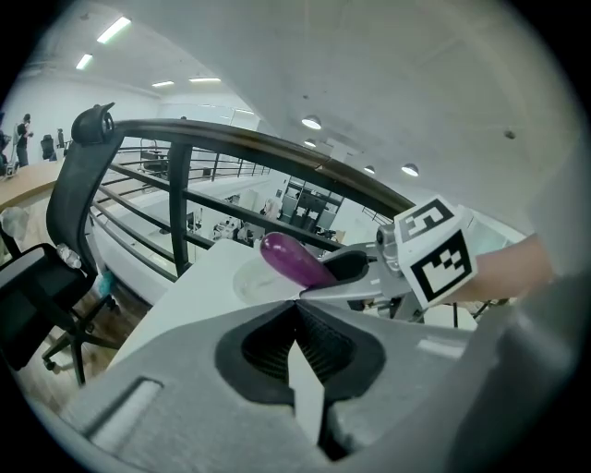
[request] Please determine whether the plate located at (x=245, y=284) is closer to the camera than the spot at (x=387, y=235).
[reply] No.
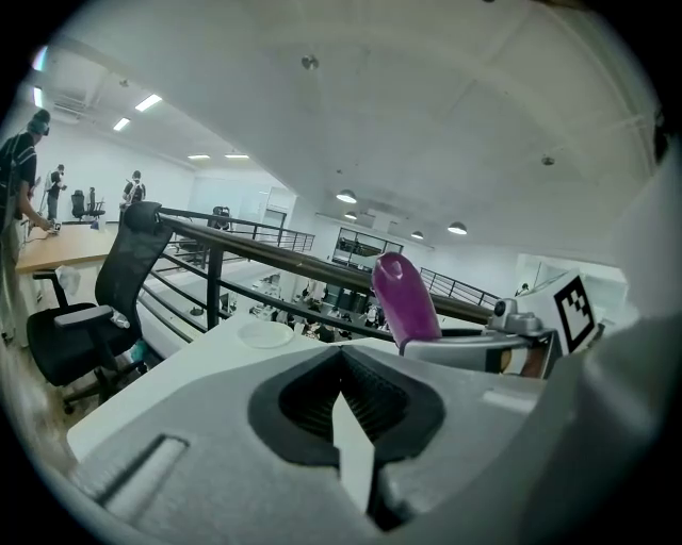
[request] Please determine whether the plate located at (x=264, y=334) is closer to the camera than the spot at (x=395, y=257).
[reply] No.
